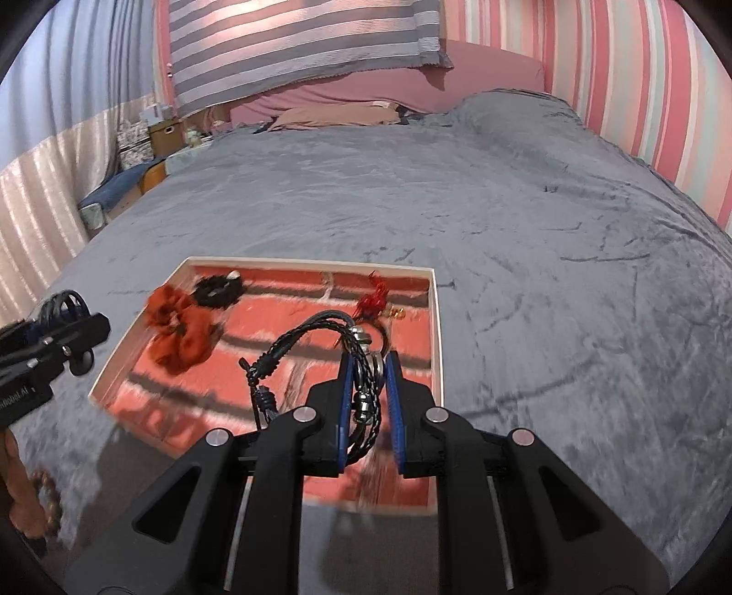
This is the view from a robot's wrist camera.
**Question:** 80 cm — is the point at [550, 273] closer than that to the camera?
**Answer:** yep

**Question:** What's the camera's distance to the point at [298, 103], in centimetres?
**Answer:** 137.5

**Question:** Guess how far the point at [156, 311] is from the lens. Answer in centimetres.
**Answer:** 23.2

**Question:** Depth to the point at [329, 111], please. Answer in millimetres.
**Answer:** 1289

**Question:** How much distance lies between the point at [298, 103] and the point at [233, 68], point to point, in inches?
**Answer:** 20.2

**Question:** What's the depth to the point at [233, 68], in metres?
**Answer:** 1.175

